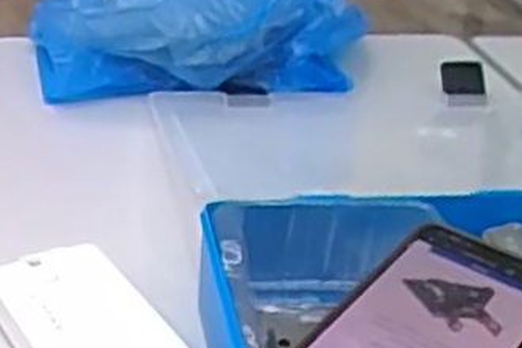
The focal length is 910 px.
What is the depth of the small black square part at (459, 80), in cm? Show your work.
Endpoints: (440, 77), (484, 77)
Actual size: about 3.7 cm
Size in pixels = 484 - 440 = 44 px
Depth = focal length * actual size / size in pixels = 910 * 3.7 / 44 = 76.5 cm
